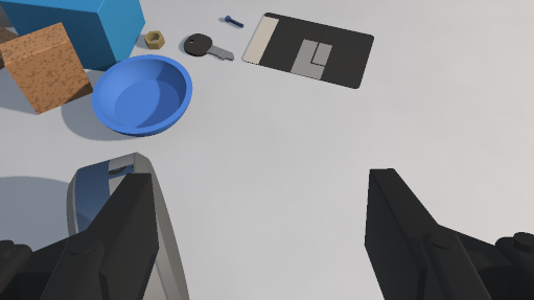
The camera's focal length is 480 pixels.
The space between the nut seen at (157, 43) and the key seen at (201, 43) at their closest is 1.5 cm.
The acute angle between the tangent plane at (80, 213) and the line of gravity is 87 deg.
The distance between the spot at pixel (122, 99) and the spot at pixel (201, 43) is 7.3 cm.
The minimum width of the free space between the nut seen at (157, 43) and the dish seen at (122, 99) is 2.4 cm.
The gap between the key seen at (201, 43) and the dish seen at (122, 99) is 2.5 cm.
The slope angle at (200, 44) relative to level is 0 deg.
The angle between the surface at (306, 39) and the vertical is 90 deg.
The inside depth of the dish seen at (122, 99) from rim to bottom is 1.4 cm.
